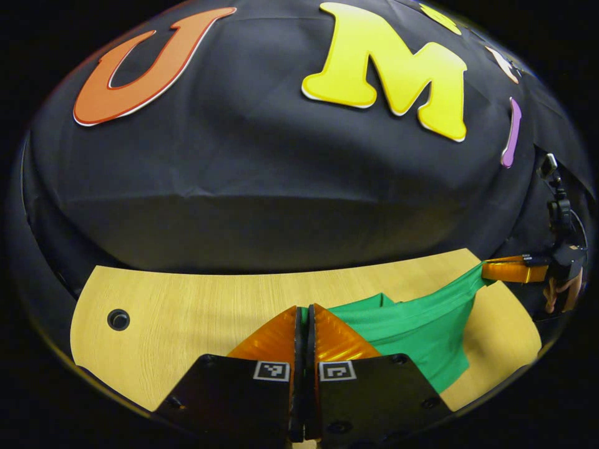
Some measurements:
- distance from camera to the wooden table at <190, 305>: 28.8cm.
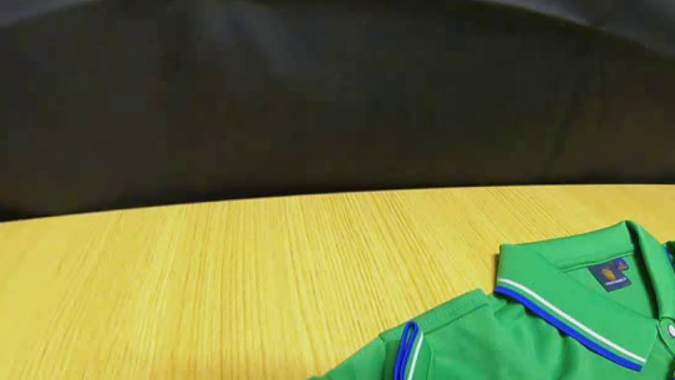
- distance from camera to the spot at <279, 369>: 15.3cm.
